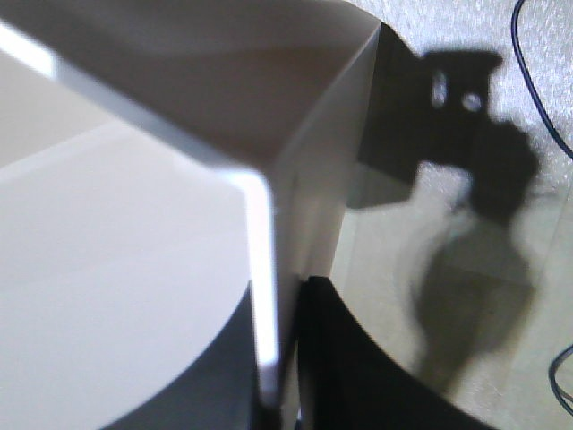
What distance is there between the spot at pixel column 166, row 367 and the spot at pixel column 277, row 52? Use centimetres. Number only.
16.7
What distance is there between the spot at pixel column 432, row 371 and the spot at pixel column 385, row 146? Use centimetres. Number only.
37.2
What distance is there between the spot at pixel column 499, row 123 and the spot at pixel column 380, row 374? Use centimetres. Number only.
57.5
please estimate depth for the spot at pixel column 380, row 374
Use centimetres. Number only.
7.2
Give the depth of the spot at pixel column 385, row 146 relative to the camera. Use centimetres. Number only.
62.8
